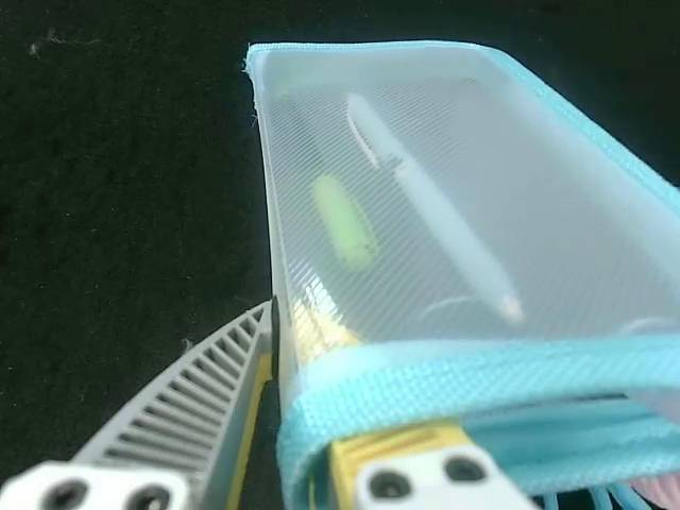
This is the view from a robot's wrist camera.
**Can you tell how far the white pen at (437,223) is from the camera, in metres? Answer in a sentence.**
The distance from the camera to the white pen at (437,223) is 0.191 metres.

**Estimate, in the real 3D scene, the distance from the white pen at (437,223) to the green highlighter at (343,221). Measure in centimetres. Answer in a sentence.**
The distance from the white pen at (437,223) to the green highlighter at (343,221) is 3.7 centimetres.

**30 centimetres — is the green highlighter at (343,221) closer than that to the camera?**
yes

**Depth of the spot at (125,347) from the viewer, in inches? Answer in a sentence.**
From where the picture was taken, the spot at (125,347) is about 8.3 inches away.

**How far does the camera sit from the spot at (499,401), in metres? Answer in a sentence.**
Measured from the camera, the spot at (499,401) is 0.083 metres away.

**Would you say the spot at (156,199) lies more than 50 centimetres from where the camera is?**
no

